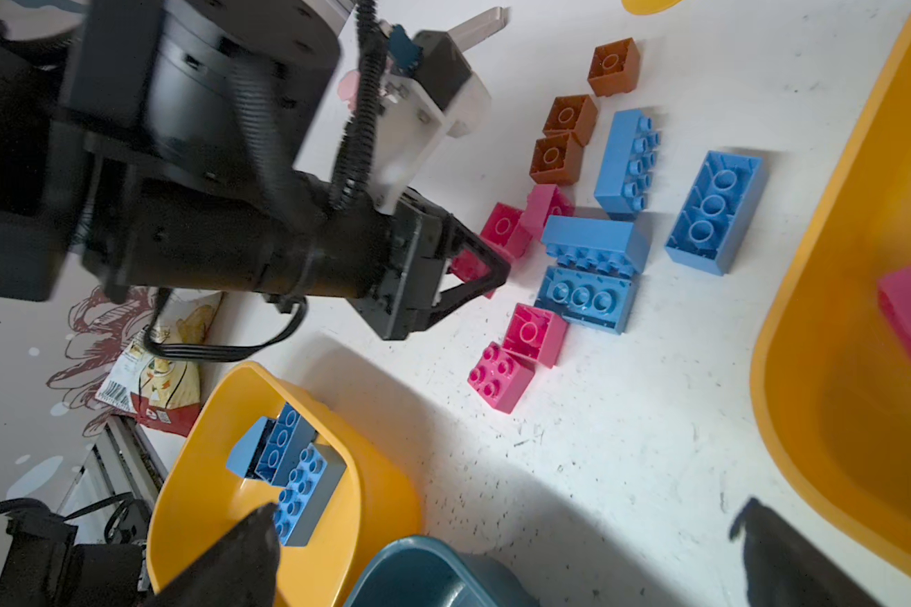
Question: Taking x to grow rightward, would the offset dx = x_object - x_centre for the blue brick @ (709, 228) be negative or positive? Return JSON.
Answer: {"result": "positive"}

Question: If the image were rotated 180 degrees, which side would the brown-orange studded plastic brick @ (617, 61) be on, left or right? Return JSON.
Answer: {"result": "left"}

